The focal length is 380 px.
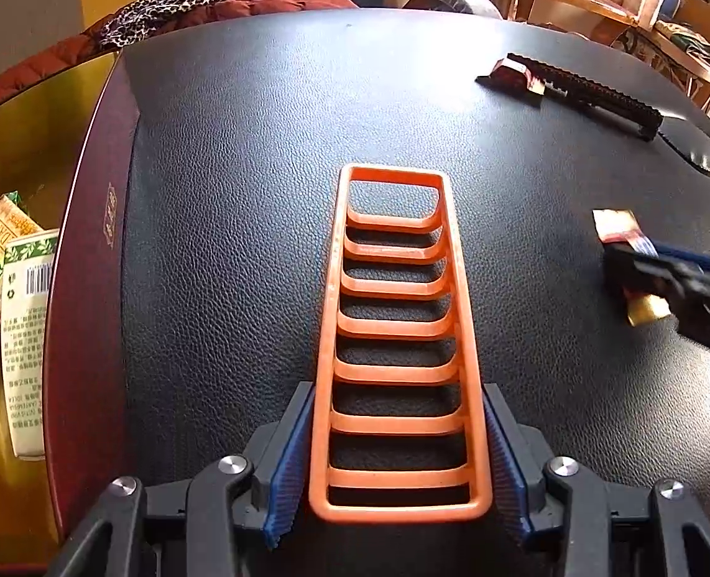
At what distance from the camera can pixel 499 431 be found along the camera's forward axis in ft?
0.296

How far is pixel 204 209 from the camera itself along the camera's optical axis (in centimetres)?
18.1

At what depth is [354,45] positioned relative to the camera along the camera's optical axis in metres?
0.299

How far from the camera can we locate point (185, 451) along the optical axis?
119mm

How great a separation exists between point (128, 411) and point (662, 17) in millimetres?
1908

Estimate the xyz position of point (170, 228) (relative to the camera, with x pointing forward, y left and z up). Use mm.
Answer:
(173, 92, 29)

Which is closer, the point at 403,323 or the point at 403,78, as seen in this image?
the point at 403,323

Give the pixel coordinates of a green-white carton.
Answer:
[27,329]

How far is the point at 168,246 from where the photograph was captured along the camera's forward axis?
0.548ft

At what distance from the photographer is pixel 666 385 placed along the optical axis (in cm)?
13.6

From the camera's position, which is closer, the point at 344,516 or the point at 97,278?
the point at 344,516

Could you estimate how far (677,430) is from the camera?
12.3 cm

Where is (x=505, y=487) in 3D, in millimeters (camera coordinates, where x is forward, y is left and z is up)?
(78, -35, -48)

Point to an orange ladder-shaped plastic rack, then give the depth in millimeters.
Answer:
[400,354], 140 millimeters

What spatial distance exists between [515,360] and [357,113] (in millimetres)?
182

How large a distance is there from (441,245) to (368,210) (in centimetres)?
4.3

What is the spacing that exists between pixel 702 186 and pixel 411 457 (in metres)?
0.366

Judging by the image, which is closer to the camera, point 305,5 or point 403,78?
point 403,78

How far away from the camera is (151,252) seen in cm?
16.5
